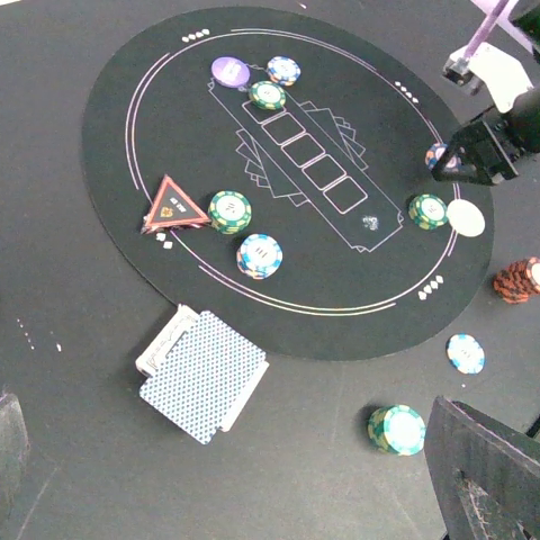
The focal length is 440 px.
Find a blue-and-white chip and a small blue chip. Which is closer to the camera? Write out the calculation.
Blue-and-white chip: at (258, 254), depth ≈ 41.5 cm
Small blue chip: at (284, 70), depth ≈ 54.1 cm
Compare the depths: 41.5 < 54.1
Closer: blue-and-white chip
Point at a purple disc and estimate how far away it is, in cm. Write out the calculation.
Pixel: (230, 70)
Edge pixels: (212, 72), (250, 72)
Span in the image = 250 - 212 = 38 px
True span ≈ 4.7 cm
Distance = focal length · true span / span in the image = 440 · 4.7 / 38 = 54.4 cm
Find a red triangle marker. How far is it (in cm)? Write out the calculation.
Pixel: (173, 205)
Edge pixels: (152, 202), (201, 226)
Span in the image = √((201 - 152)² + (226 - 202)²) = 55 px
True span ≈ 5.2 cm
Distance = focal length · true span / span in the image = 440 · 5.2 / 55 = 41.6 cm
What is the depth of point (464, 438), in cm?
7.7
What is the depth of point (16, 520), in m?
0.306
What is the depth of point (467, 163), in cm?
46.6
